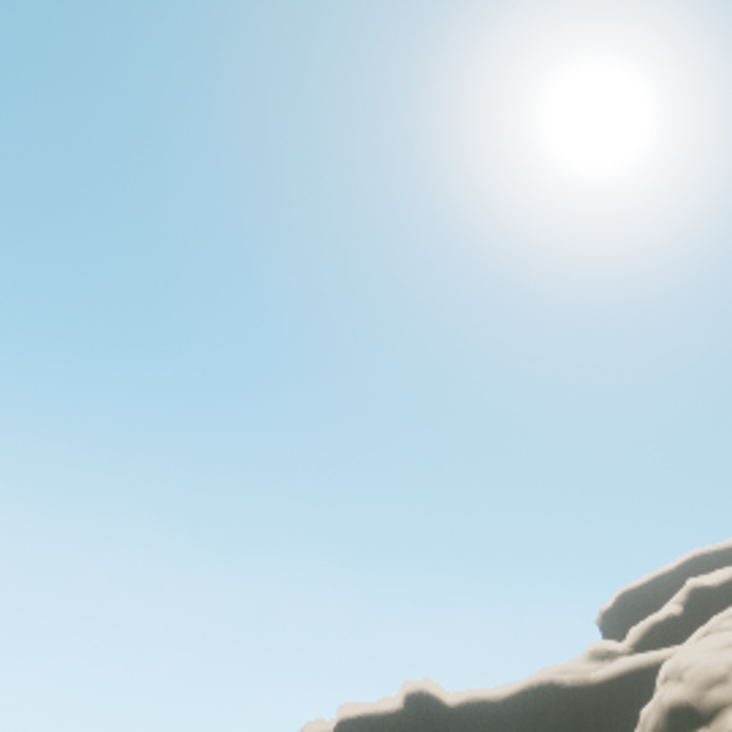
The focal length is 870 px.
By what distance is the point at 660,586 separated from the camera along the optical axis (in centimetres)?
5911

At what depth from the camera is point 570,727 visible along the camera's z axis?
40238mm

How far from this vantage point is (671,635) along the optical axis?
44.6 meters

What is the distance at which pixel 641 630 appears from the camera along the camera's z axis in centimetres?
4496

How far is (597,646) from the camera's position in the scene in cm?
4413

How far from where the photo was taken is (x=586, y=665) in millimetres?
42514

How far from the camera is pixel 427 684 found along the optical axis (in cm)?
4522
